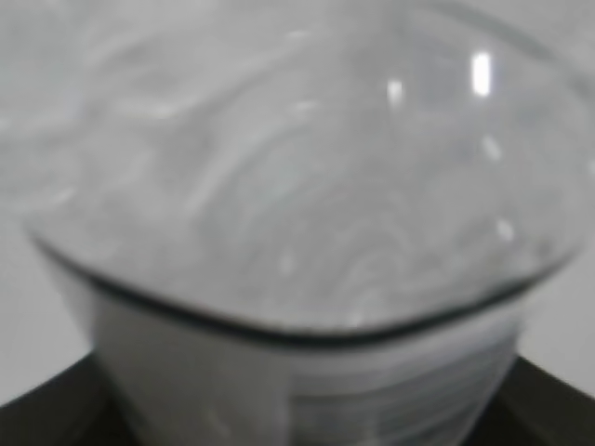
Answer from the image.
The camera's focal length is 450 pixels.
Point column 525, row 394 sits 0.071 m from the camera.
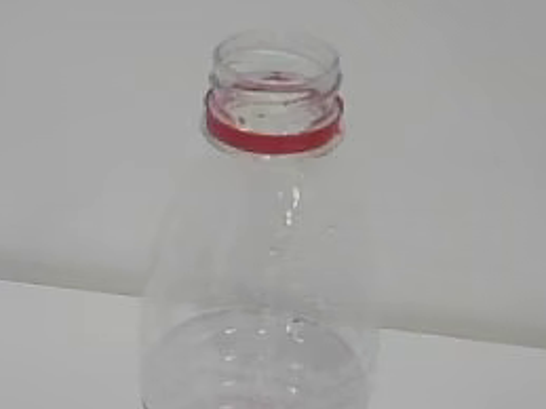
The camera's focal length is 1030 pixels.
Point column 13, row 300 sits 0.511 m from the camera.
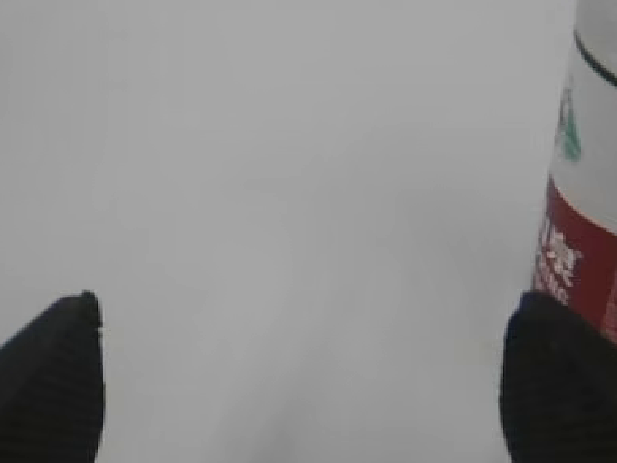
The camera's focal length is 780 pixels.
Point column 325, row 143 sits 0.337 m from the camera.
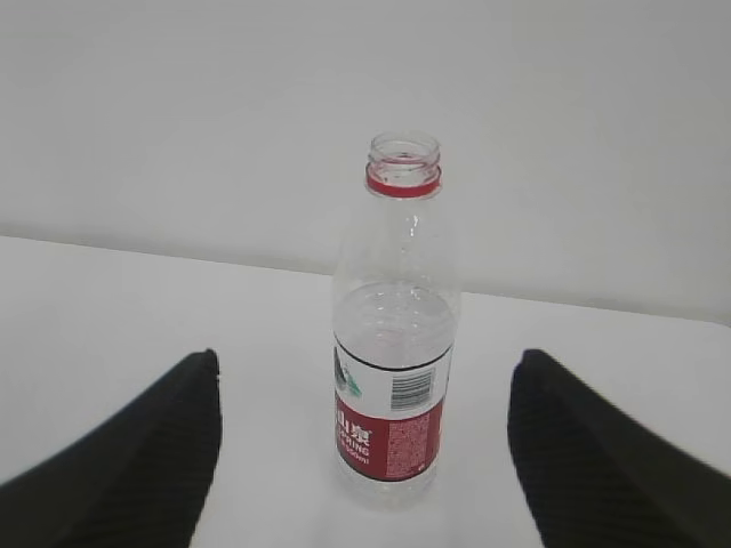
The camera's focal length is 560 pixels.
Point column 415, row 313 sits 0.255 m from the camera.
